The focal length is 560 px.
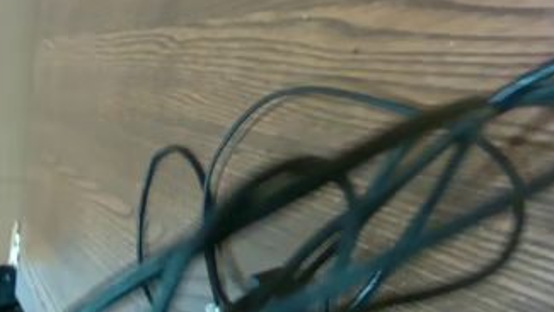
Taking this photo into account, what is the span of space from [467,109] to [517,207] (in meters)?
0.044

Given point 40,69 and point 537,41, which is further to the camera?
point 40,69

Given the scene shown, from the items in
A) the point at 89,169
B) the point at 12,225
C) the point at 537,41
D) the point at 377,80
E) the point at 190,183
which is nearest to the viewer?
the point at 537,41

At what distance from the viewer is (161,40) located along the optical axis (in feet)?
1.534

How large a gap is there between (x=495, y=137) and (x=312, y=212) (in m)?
0.105

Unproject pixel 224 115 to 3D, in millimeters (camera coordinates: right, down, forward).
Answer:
(-37, -27, 379)

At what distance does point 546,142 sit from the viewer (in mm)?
210

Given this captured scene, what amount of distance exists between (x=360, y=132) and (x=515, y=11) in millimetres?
84

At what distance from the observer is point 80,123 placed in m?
0.622

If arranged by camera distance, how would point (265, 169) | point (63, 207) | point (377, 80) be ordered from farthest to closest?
1. point (63, 207)
2. point (265, 169)
3. point (377, 80)

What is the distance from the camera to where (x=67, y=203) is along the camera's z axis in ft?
2.113

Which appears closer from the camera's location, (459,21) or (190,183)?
(459,21)

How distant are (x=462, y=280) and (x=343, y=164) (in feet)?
0.275

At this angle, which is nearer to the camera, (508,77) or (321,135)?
(508,77)

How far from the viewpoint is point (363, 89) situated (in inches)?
11.03

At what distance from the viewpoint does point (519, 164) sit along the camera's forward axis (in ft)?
0.710

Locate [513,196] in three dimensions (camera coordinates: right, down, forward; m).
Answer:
(0.086, 0.016, 0.217)

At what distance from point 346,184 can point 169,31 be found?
0.795 ft

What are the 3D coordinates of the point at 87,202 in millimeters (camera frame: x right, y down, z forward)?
(-209, 50, 587)

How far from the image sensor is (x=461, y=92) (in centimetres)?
23.9

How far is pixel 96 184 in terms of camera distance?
57.1cm

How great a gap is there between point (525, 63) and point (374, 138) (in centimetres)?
7.4

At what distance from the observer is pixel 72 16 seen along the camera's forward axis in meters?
0.681
